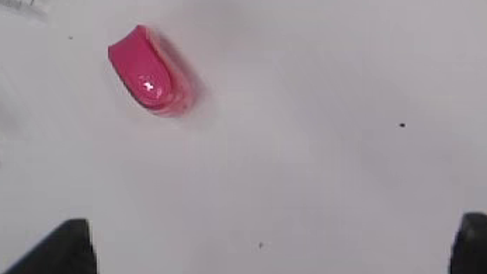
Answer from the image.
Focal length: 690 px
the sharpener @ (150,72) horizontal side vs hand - left
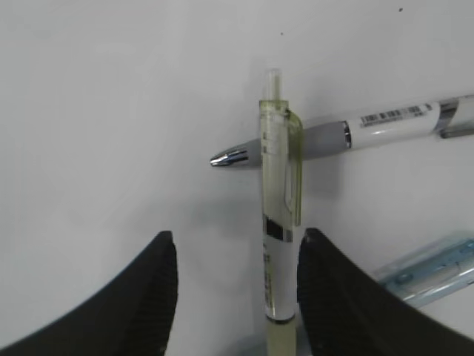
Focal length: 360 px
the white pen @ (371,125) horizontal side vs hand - right
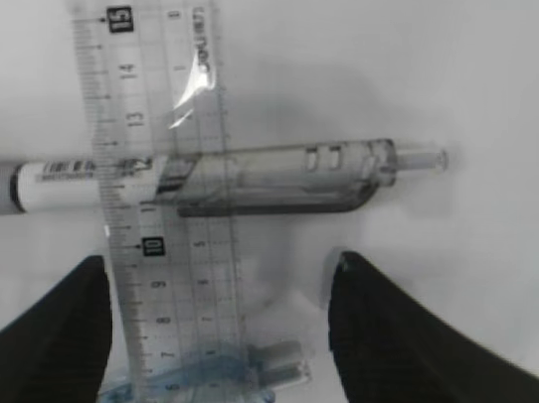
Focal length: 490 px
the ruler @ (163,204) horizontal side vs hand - left
